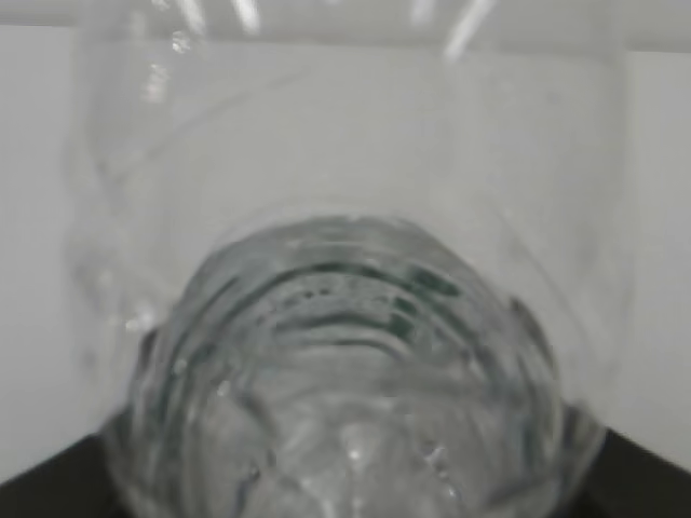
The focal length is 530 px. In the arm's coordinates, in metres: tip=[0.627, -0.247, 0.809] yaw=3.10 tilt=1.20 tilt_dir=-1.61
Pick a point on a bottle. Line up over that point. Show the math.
Bottle: pixel (270, 166)
Where the gripper would land: (342, 442)
Offset right in the image ≈ -0.034 m
Offset up in the image ≈ 0.152 m
Image right, in the arm's axes = (cos(yaw), sin(yaw)) = (cos(3.10), sin(3.10)) = (-0.999, 0.042)
Image up, in the arm's axes = (-sin(yaw), cos(yaw)) = (-0.042, -0.999)
Move = offset right × image right + offset up × image up = -0.034 × (-0.999, 0.042) + 0.152 × (-0.042, -0.999) = (0.028, -0.153) m
Target = tip + move = (0.627, -0.247) + (0.028, -0.153) = (0.655, -0.400) m
Distance to move = √(0.028² + (-0.153)²) = 0.156 m
Already lined up (within 0.02 m)? 0.156 ≥ 0.02, so no
